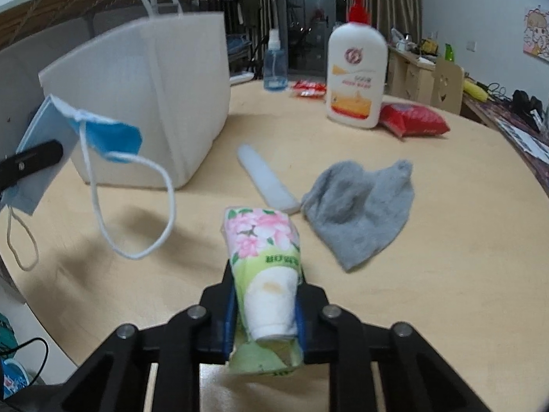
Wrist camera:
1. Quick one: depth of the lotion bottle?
258 mm
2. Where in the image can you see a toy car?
Toy car not visible
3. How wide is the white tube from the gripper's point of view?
23 mm
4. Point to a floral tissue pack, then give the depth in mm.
column 263, row 247, 100 mm
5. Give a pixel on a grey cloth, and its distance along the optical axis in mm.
column 360, row 208, 162 mm
